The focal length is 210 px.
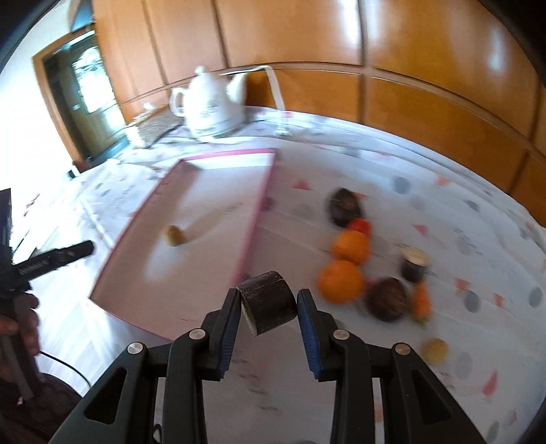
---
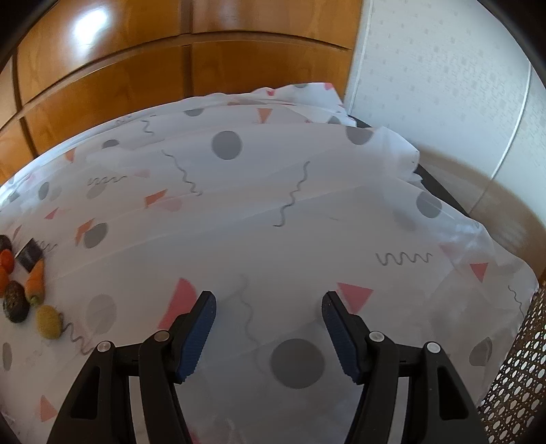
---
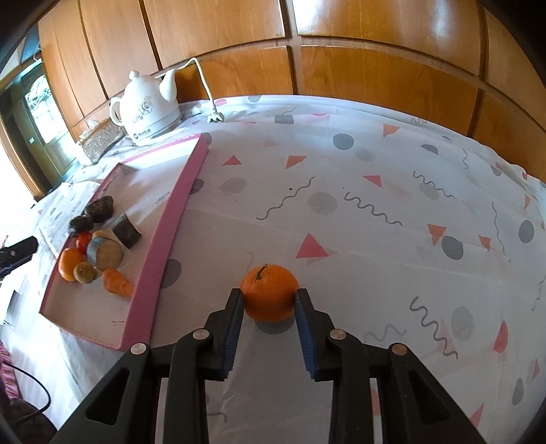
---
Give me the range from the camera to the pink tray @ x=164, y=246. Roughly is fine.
About 0.17 meters.

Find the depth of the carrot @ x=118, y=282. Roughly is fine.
About 0.15 meters.

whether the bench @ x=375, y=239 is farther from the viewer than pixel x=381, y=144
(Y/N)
N.

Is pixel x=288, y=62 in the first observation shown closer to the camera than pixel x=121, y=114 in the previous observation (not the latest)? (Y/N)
N.

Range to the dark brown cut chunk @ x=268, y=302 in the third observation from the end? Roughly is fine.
About 0.11 meters.

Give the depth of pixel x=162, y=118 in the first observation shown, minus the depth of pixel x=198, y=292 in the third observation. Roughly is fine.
0.39 meters.

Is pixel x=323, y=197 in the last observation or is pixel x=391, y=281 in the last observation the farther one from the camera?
Pixel x=323, y=197 in the last observation.

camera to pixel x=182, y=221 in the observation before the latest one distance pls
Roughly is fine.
About 0.16 meters.

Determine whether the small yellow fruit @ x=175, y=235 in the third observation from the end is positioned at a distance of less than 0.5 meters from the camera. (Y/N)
Y.

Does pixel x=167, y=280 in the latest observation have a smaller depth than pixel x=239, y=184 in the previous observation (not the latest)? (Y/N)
Y.

